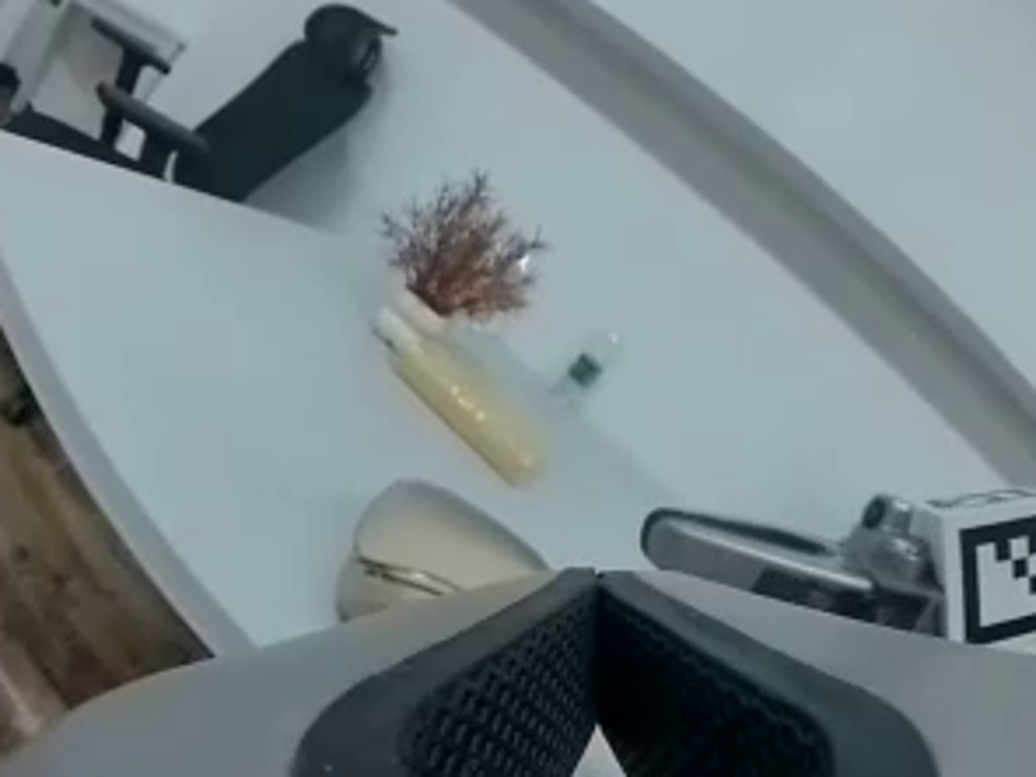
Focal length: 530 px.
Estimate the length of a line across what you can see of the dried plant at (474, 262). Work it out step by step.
Physical size ≈ 21.0 cm
Endpoints: (418, 199), (516, 309)
Size in pixels = √((516 − 418)² + (309 − 199)²) = 147 px
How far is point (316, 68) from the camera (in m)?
1.196
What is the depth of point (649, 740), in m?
0.085
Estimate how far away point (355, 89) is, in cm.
113.9
